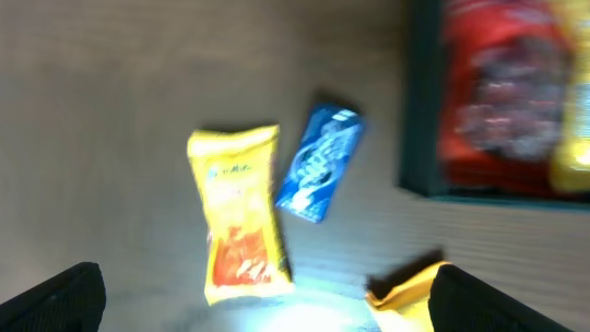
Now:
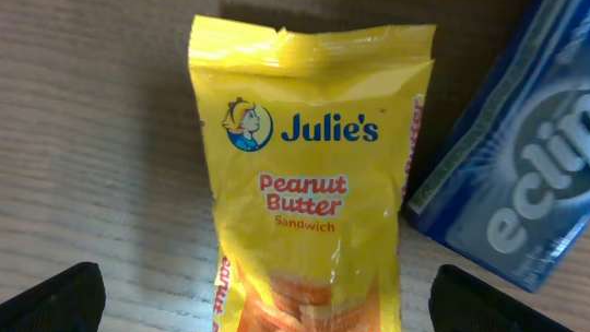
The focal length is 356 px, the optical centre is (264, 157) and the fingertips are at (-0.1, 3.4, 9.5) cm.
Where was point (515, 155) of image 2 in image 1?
[296, 173]
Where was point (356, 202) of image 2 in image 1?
[246, 196]
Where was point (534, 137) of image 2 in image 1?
[301, 166]
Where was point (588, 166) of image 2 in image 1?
[320, 174]
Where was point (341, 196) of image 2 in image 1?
[243, 191]
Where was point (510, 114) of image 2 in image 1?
[293, 159]
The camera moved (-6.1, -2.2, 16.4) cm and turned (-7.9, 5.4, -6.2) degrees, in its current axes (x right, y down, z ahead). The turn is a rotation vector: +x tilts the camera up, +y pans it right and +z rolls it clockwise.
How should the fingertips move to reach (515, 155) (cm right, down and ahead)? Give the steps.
Same point in image 1: (296, 173)
Lens distortion: small
Corrected for the turn = (296, 173) rotated by (7.9, -5.4, 6.2) degrees = (263, 125)
Shift in x = 263 - 515 = -252 px
Pixels from centre = 263 - 264 = -1 px
Depth = (focal length * move right - pixels from centre * move ahead) / shift = (356 * (-6.1) - (-1) * 16.4) / (-252) = (-2171.6 - (-16.4)) / (-252) = -2155.2 / (-252) = 8.6 cm
Right of the camera = (x - centre x) * depth / focal length = (515 - 264) * 8.6 / 356 = 6.1 cm
Down from the camera = (y - centre y) * depth / focal length = (155 - 157) * 8.6 / 356 = 0.0 cm
From the fingertips = (right, down, depth) - fingertips = (6.1, 0.0, 8.6) - (-0.1, 3.4, 9.5) = (6.2, -3.4, -0.9) cm
Between the fingers? no
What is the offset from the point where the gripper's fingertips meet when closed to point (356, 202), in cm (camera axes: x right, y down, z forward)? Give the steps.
Same point in image 1: (246, 196)
Lens distortion: small
Corrected for the turn = (246, 196) rotated by (7.9, -5.4, 6.2) degrees = (211, 143)
Shift in x = 211 - 356 = -145 px
Pixels from centre = 211 - 264 = -53 px
Depth = (focal length * move right - pixels from centre * move ahead) / shift = (356 * (-6.1) - (-53) * 16.4) / (-145) = (-2171.6 - (-869.2)) / (-145) = -1302.4 / (-145) = 9.0 cm
Right of the camera = (x - centre x) * depth / focal length = (356 - 264) * 9.0 / 356 = 2.3 cm
Down from the camera = (y - centre y) * depth / focal length = (202 - 157) * 9.0 / 356 = 1.1 cm
From the fingertips = (right, down, depth) - fingertips = (2.3, 1.1, 9.0) - (-0.1, 3.4, 9.5) = (2.4, -2.3, -0.5) cm
Between the fingers? no
